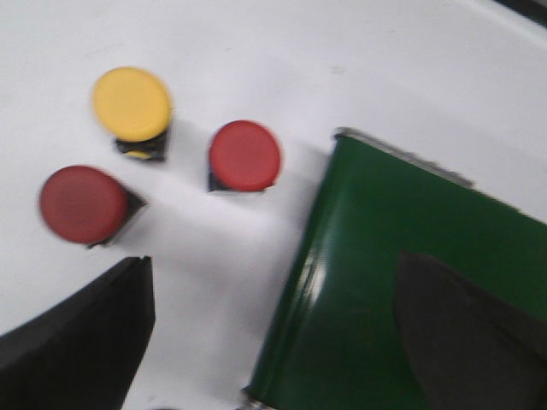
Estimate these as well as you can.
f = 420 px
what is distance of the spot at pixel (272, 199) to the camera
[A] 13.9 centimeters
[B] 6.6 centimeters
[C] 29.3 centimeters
[C]
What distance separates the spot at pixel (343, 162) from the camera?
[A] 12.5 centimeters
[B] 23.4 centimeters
[B]
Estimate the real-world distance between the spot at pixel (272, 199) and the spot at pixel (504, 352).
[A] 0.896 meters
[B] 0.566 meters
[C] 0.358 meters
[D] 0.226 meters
[D]
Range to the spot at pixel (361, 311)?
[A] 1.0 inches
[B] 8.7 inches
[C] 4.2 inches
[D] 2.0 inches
[B]
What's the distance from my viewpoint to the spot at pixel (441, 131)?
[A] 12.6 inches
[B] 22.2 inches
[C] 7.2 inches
[A]
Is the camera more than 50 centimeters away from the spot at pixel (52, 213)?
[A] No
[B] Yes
[A]
